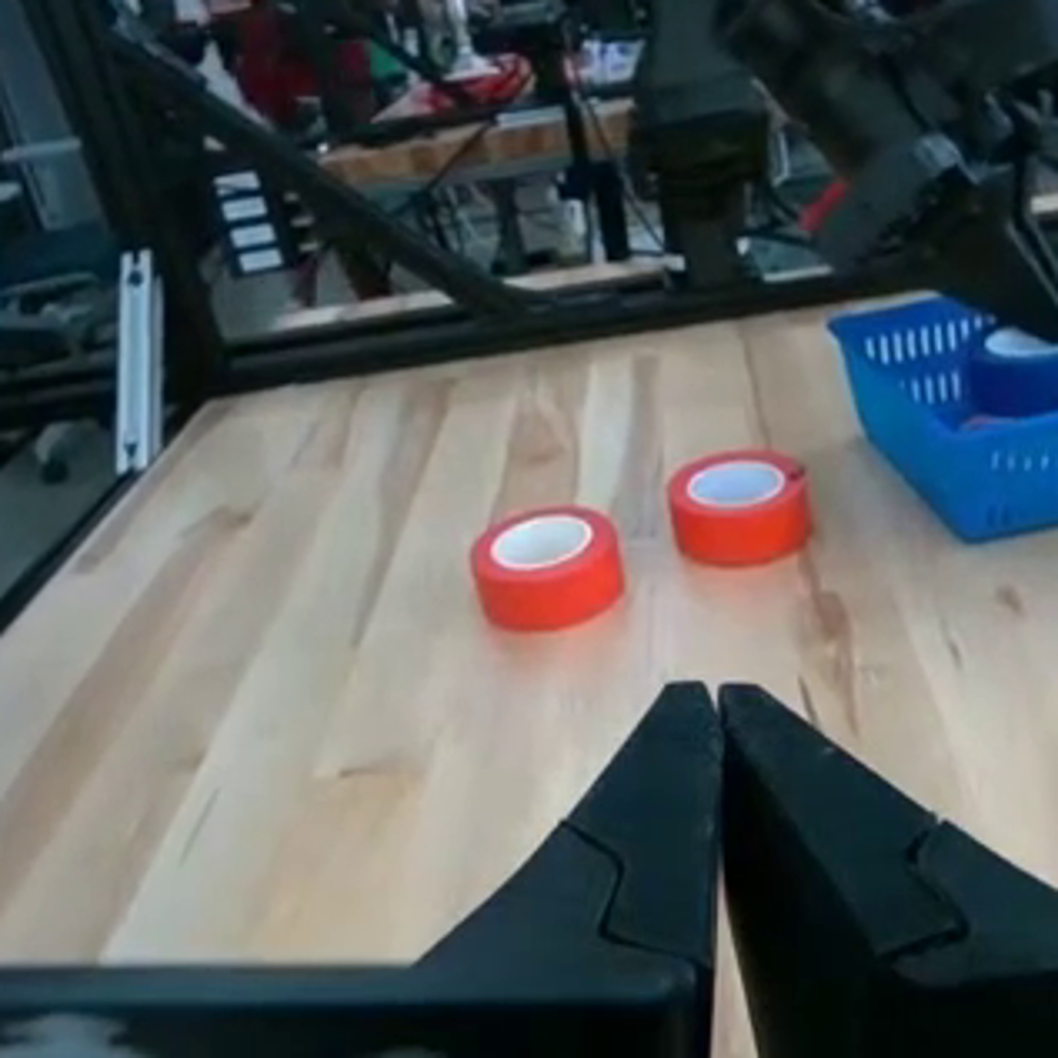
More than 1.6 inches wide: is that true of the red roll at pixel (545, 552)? Yes.
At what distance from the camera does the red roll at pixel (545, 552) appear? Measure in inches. 18.0 inches.
